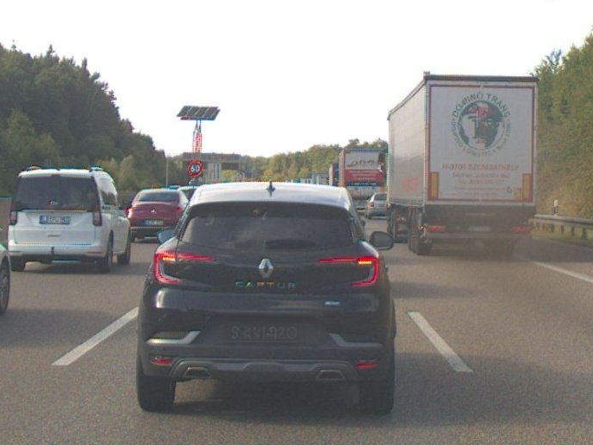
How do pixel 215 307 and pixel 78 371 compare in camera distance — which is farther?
pixel 78 371

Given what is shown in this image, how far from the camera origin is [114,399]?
1028cm

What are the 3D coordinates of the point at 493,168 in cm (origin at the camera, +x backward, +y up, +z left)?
(-3113, 116, -441)

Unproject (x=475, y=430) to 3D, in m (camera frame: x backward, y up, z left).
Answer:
(-9.10, -1.29, -1.17)

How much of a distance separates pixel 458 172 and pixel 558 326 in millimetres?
15059

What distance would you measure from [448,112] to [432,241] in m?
3.67

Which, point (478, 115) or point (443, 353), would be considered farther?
point (478, 115)

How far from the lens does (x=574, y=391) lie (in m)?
10.9

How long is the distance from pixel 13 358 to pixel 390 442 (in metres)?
5.01

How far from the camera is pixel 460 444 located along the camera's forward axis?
847 cm

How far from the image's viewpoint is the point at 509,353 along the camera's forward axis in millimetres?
13400

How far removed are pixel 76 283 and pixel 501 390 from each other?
13013 millimetres

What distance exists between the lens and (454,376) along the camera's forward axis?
1170cm

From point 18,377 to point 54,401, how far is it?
1.38 metres

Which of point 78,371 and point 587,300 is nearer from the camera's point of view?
point 78,371

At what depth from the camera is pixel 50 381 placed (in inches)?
441

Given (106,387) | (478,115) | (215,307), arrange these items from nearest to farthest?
(215,307) → (106,387) → (478,115)

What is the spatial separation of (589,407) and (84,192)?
16041 millimetres

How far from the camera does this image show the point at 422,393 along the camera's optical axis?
10722 mm

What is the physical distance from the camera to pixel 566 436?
887cm

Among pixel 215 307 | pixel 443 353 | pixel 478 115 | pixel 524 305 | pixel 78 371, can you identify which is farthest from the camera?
pixel 478 115

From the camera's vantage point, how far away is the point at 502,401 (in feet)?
33.9

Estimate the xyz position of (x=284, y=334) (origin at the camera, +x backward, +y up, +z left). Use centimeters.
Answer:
(-913, -69, 8)
